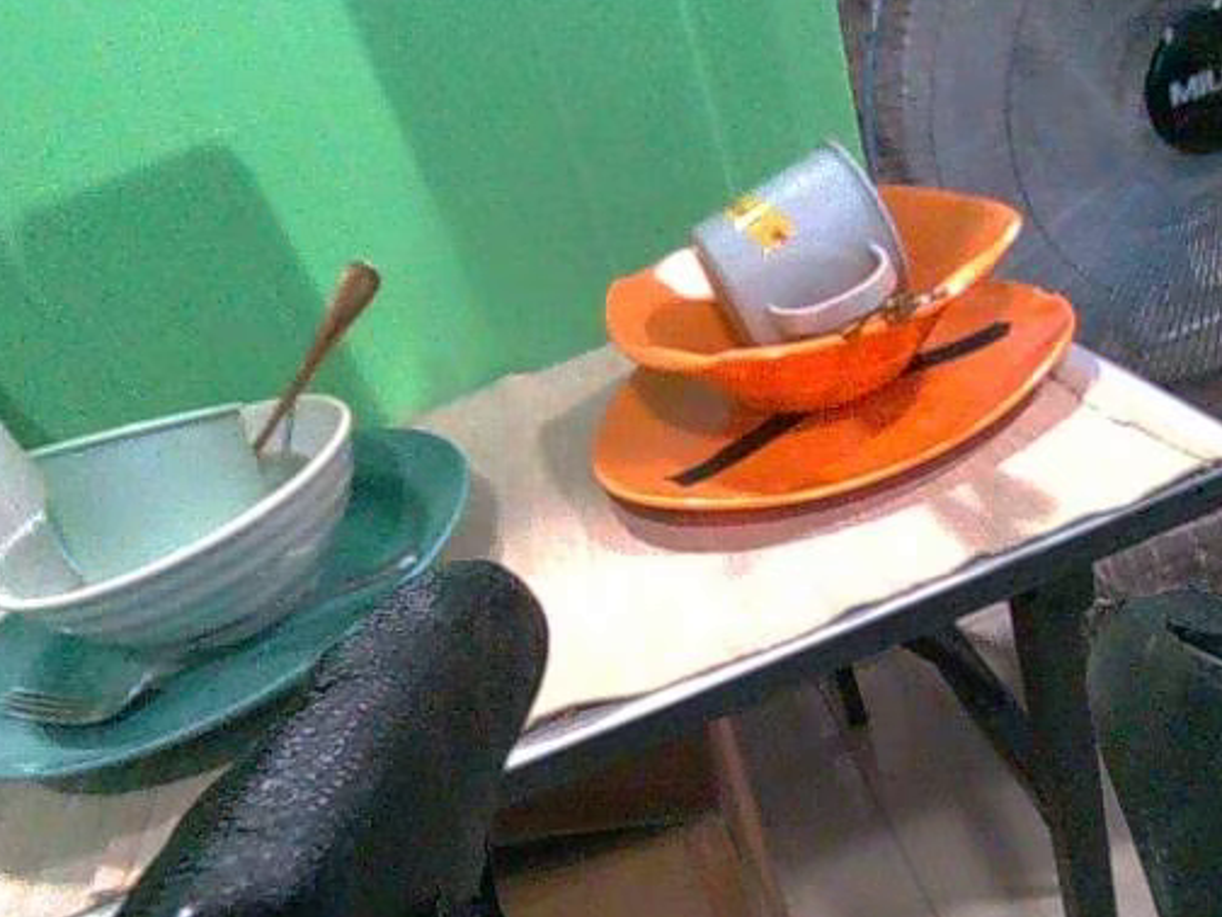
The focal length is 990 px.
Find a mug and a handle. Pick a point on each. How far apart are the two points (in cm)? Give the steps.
Mug: pixel (801, 258), depth ≈ 43.5 cm
Handle: pixel (854, 304), depth ≈ 41.8 cm
Difference in the image plane ≈ 3.2 cm
Depth difference = 43.5 - 41.8 = 1.7 cm
Distance = √(difference in the image plane² + depth difference²) = √(3.2² + 1.7²) = 3.6 cm
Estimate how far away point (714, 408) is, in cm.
48.7
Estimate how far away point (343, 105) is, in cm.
53.6
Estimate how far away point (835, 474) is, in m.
0.402
